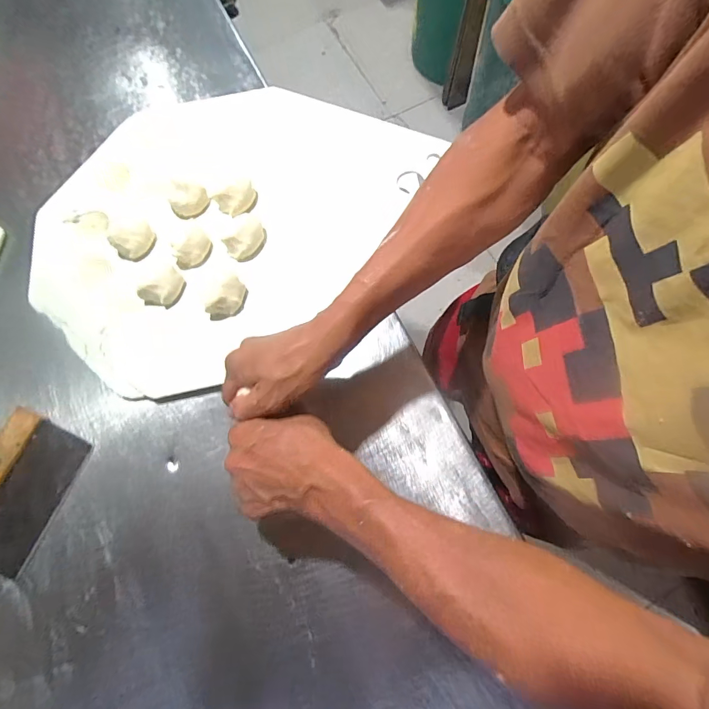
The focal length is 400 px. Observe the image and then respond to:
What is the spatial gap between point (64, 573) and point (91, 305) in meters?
0.282

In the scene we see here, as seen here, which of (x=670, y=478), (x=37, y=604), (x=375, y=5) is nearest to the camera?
(x=670, y=478)

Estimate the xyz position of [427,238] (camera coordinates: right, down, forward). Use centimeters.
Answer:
(5.6, -8.9, 30.5)

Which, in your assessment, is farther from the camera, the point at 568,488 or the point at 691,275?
the point at 568,488

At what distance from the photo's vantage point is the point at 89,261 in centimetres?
46.2

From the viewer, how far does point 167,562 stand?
1.310 ft

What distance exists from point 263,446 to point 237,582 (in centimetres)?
16.9

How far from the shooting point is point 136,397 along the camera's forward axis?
434 mm

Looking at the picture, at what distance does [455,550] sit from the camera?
247mm

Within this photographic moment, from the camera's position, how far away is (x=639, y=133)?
0.183m

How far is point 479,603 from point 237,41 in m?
0.736

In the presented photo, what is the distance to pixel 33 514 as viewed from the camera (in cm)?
40.6

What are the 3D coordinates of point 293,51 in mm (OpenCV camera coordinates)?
(-230, -1138, 1492)

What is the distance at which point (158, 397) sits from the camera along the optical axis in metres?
0.429

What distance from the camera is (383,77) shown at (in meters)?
1.539

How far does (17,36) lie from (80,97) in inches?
5.87

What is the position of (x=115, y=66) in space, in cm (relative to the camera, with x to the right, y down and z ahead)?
(-34.1, -41.1, 56.7)

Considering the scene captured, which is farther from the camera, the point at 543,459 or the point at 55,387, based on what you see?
the point at 55,387

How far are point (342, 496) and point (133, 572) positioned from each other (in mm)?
265

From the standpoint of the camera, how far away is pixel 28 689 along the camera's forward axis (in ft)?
1.210

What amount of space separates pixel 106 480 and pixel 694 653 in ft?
1.574

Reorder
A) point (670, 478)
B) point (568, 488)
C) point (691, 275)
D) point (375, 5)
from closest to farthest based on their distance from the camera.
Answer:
point (691, 275) → point (670, 478) → point (568, 488) → point (375, 5)

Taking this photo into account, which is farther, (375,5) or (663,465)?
(375,5)
